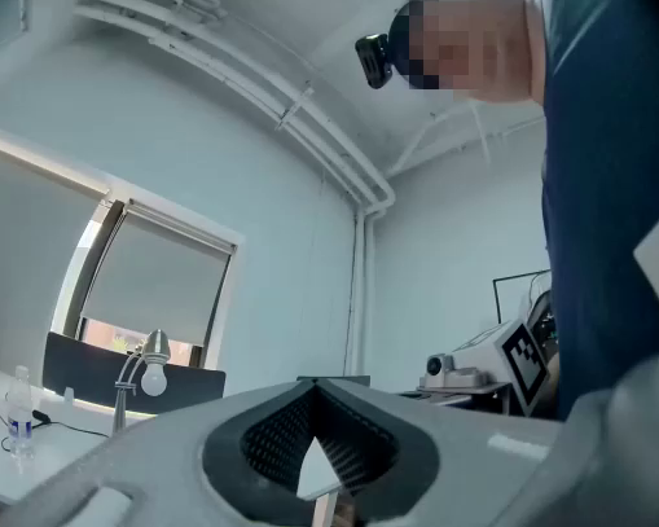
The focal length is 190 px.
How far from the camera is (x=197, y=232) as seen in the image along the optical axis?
1076 millimetres

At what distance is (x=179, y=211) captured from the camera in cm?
92.4

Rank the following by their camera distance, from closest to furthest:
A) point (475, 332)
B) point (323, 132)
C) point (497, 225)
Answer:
point (475, 332) → point (497, 225) → point (323, 132)

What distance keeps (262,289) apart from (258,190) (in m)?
0.700

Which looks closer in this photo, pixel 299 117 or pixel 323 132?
pixel 299 117

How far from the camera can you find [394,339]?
1.613 meters

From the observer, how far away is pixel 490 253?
1421mm

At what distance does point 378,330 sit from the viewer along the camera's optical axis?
173.7 cm

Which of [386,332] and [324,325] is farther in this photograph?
[386,332]

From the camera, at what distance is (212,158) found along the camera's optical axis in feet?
3.582

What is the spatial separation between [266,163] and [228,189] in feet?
1.483

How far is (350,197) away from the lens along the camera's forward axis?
2.170 metres

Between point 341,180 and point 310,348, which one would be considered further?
point 341,180

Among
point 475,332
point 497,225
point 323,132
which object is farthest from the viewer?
point 323,132

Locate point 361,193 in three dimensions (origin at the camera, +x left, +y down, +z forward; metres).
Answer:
(-0.362, -0.785, 2.141)

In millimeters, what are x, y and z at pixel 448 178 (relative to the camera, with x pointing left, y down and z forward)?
(-1339, -986, 1974)

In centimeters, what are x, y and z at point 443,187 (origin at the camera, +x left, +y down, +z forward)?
(-125.6, -86.5, 196.8)

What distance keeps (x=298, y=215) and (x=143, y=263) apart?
3.675 ft

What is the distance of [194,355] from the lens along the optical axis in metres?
0.959

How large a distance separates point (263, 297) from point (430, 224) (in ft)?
5.668

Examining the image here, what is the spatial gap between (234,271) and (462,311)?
1.705m

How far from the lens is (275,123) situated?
1580 millimetres

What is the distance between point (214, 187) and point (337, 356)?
152.0cm
